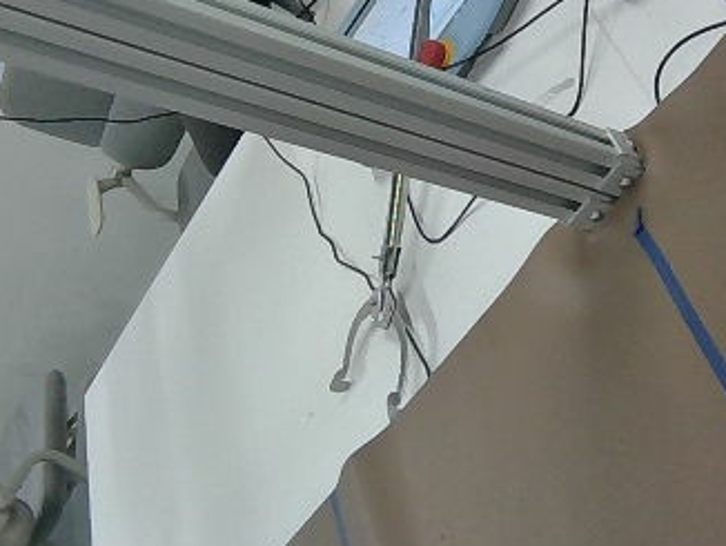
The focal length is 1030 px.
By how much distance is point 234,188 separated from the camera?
1.487m

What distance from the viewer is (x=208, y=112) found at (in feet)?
1.779

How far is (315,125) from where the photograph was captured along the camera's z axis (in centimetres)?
56.6

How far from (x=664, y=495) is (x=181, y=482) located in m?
0.953

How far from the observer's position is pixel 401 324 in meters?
1.062

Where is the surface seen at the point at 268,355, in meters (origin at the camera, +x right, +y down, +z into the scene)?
(-0.115, 0.100, 1.305)

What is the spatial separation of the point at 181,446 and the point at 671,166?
0.991 m

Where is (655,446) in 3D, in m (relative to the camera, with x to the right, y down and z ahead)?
(0.177, 0.105, 0.620)

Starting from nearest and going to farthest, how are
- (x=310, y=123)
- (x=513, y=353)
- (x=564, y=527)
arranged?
1. (x=310, y=123)
2. (x=564, y=527)
3. (x=513, y=353)

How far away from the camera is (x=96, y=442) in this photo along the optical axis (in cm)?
176.2

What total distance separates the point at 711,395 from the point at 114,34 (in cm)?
38.1

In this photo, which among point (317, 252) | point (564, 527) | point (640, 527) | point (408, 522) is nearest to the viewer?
point (640, 527)

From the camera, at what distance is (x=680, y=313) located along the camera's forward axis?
61.8cm

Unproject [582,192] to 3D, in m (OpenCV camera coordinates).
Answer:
(0.143, -0.052, 0.662)

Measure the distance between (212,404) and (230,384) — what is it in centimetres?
5.3

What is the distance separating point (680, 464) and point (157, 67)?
0.369 metres

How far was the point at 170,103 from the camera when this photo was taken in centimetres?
53.4

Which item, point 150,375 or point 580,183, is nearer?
point 580,183

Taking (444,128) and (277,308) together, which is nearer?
(444,128)

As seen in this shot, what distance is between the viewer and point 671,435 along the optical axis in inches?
24.08

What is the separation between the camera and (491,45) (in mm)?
1004

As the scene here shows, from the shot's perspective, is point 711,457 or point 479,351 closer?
point 711,457

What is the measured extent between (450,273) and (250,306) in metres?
0.432
